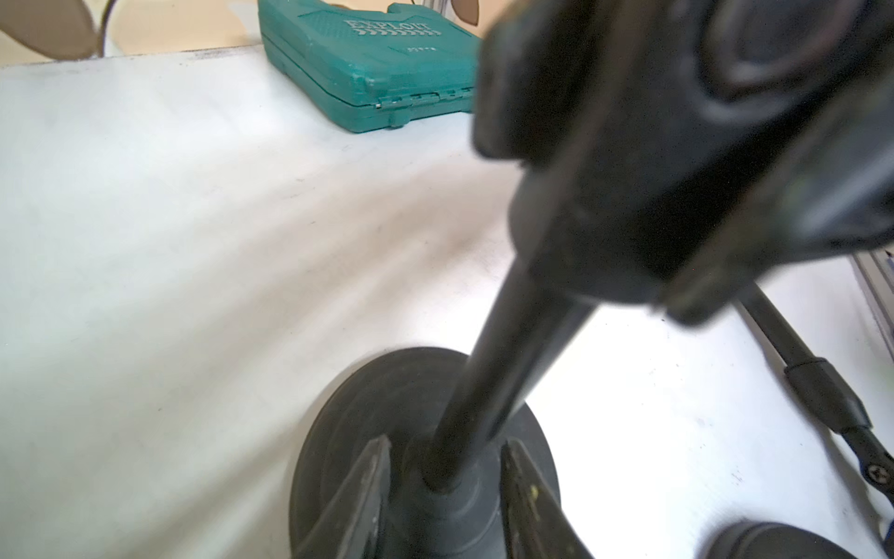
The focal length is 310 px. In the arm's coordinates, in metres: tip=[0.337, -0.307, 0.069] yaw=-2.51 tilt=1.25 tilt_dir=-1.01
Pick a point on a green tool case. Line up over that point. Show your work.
Green tool case: pixel (383, 68)
Where the gripper would land: (418, 498)
Offset right in the image ≈ -0.060 m
Offset up in the image ≈ 0.292 m
Image right, in the arm's axes = (cos(yaw), sin(yaw)) = (cos(-2.51), sin(-2.51)) = (-0.807, -0.590)
Image up, in the arm's axes = (-sin(yaw), cos(yaw)) = (0.590, -0.807)
Move = offset right × image right + offset up × image up = -0.060 × (-0.807, -0.590) + 0.292 × (0.590, -0.807) = (0.221, -0.200) m
New position = tip + move = (0.337, -0.307) + (0.221, -0.200) = (0.558, -0.507) m
Distance to move = √(0.221² + (-0.200)²) = 0.298 m
Lined up before moving (within 0.02 m)? 0.298 ≥ 0.02, so no
